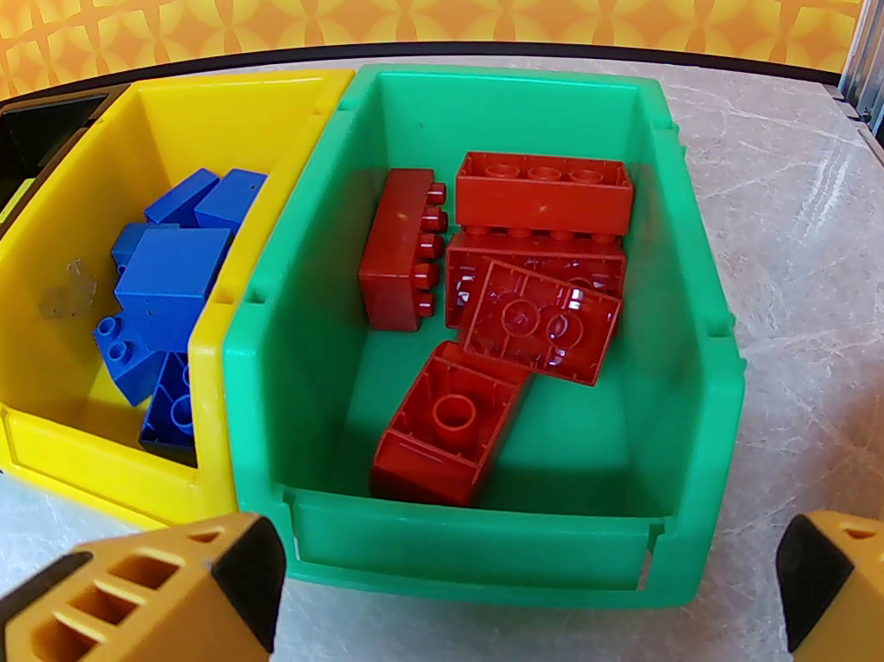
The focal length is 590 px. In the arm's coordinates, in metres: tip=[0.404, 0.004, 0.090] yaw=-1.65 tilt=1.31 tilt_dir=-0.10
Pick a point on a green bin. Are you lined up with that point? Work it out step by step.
Green bin: pixel (579, 537)
Where the gripper would land if lowered vertically: (512, 608)
Gap right in the picture ~ 0.016 m
Gap up in the picture ~ 0.015 m
Picture right, in the arm's axes = (cos(yaw), sin(yaw)) = (cos(-1.65), sin(-1.65)) = (-0.079, -0.997)
Picture up, in the arm's axes = (-sin(yaw), cos(yaw)) = (0.997, -0.079)
Move = gap right * picture right + gap up * picture up = 0.016 * (-0.079, -0.997) + 0.015 * (0.997, -0.079) = (0.014, -0.017) m
Target = tip + move = (0.404, 0.004) + (0.014, -0.017) = (0.418, -0.013) m
Length of the move = sqrt(0.014**2 + (-0.017)**2) = 0.022 m
Lined up (within 0.02 m)? 0.022 >= 0.02, so no
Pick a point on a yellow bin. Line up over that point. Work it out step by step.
Yellow bin: pixel (62, 429)
Where the gripper would land if lowered vertically: (512, 608)
Gap right in the picture ~ -0.143 m
Gap up in the picture ~ 0.027 m
Picture right, in the arm's axes = (cos(yaw), sin(yaw)) = (cos(-1.65), sin(-1.65)) = (-0.079, -0.997)
Picture up, in the arm's axes = (-sin(yaw), cos(yaw)) = (0.997, -0.079)
Move = gap right * picture right + gap up * picture up = -0.143 * (-0.079, -0.997) + 0.027 * (0.997, -0.079) = (0.038, 0.140) m
Target = tip + move = (0.404, 0.004) + (0.038, 0.140) = (0.442, 0.144) m
Length of the move = sqrt(0.038**2 + 0.140**2) = 0.145 m
Lined up before moving (within 0.02 m)? 0.145 >= 0.02, so no
